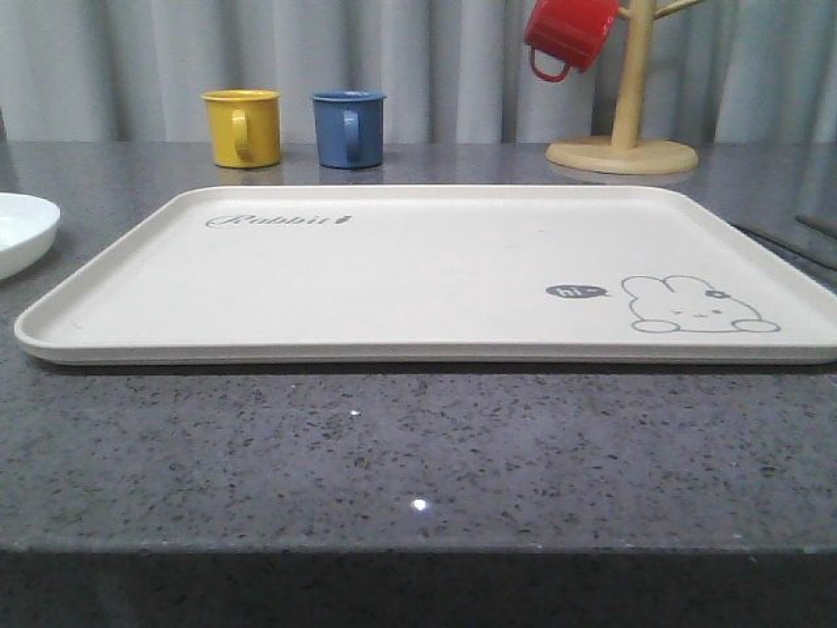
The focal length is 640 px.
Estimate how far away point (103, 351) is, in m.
0.264
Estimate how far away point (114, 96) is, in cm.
80.1
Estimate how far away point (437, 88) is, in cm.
80.9
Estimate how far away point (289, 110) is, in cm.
75.6
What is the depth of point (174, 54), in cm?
73.3
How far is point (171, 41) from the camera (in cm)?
72.5
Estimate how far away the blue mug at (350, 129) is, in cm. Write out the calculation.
Opposite edges: (317, 129), (382, 129)
True size ≈ 6.4 cm
Size in the image = 382 - 317 = 65 px
Distance = focal length · true size / size in the image = 640 · 6.4 / 65 = 63.0 cm
